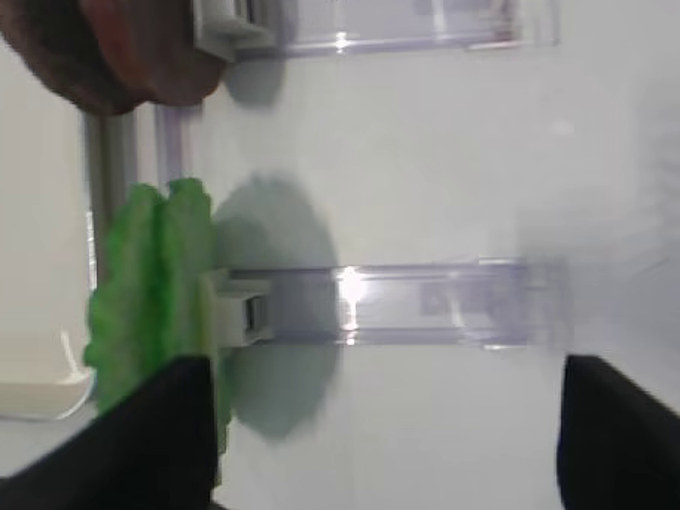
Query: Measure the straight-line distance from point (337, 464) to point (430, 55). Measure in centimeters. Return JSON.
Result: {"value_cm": 18.4}
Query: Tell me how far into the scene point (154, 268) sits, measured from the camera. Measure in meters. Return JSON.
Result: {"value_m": 0.249}
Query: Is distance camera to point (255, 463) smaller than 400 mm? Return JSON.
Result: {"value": true}
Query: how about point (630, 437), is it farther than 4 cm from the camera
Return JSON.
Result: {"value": true}
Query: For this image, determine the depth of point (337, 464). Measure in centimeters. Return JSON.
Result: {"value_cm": 32.8}
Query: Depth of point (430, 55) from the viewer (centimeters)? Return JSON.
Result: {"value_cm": 30.3}
